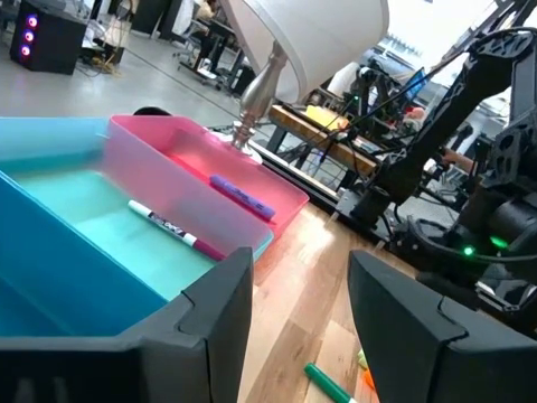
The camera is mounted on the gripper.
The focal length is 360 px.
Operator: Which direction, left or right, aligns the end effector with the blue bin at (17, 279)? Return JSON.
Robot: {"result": "left"}
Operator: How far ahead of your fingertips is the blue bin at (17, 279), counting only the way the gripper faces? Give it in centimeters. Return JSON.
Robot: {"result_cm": 12.8}
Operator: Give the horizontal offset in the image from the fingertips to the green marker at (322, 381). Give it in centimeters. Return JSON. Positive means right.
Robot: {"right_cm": 3.3}
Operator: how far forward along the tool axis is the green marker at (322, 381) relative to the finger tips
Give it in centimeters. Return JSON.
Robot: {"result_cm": 15.4}
